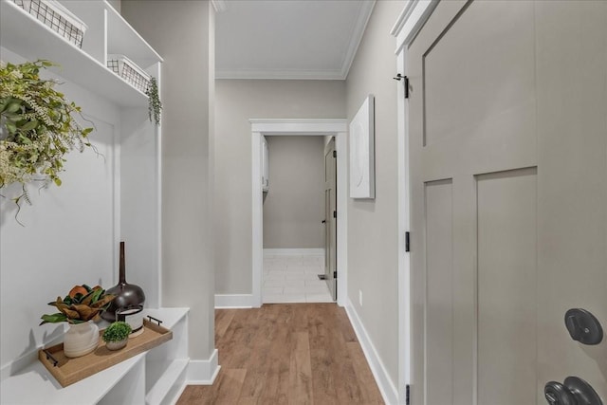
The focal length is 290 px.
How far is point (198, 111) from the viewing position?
1982 mm

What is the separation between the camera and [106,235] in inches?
69.4

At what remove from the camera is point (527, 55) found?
69cm

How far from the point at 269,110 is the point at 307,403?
9.27ft

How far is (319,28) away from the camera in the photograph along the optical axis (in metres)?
2.52

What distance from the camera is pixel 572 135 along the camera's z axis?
0.57 meters

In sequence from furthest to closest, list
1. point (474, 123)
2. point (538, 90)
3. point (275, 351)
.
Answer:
1. point (275, 351)
2. point (474, 123)
3. point (538, 90)

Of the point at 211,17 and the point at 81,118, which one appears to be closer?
the point at 81,118

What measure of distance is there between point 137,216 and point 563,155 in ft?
6.91

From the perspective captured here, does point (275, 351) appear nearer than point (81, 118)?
No

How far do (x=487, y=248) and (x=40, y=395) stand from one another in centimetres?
159

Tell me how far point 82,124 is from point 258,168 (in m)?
1.94

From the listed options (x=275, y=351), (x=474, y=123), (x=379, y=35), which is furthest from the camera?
(x=275, y=351)

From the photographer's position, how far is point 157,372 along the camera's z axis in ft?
5.95

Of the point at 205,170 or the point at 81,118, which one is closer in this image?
the point at 81,118

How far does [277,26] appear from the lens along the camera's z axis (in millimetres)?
2475

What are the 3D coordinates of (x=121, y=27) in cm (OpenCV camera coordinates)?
(-98, -94, 156)

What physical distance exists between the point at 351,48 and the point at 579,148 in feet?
8.50

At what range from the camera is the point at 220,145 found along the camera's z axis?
11.0 feet

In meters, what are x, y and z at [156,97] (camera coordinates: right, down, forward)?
(-0.94, -0.67, 1.84)

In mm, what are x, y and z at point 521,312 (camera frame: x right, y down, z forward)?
(538, 272, 716)

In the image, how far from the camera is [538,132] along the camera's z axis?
65 cm

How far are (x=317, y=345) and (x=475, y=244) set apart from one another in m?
1.96
